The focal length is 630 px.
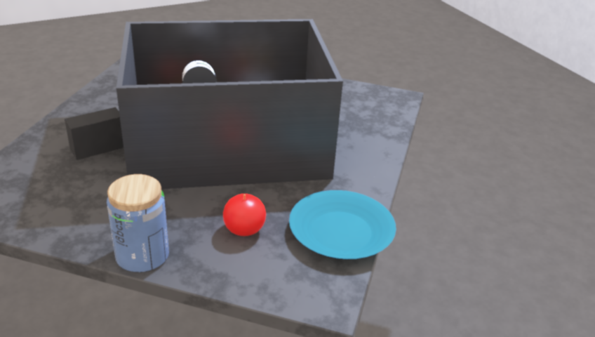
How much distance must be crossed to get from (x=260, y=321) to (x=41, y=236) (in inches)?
16.44

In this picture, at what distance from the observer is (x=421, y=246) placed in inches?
98.60

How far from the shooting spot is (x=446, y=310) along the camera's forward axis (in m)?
2.226

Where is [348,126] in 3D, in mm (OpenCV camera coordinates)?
(117, -98, 1439)

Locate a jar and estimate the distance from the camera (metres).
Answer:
(138, 222), 0.956 metres

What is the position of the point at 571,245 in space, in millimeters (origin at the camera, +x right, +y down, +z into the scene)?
(1119, 314, 2554)

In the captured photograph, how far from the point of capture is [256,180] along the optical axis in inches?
48.54

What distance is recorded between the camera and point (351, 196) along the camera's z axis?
3.889 ft

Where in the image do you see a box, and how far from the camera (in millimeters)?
(94, 133), 1262 millimeters

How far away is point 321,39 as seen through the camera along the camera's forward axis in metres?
1.288

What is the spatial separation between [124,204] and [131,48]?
483 millimetres

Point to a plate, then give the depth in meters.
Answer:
[342, 224], 1.141 meters

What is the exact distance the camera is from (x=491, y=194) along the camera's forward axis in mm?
2815

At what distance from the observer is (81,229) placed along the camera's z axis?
1100 millimetres

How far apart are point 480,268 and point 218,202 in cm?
153.4

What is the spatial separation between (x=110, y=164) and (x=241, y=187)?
27.6cm

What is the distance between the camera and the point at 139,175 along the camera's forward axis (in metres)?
1.000

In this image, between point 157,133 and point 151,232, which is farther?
point 157,133

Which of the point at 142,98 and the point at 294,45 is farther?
the point at 294,45

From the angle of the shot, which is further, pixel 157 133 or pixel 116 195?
pixel 157 133
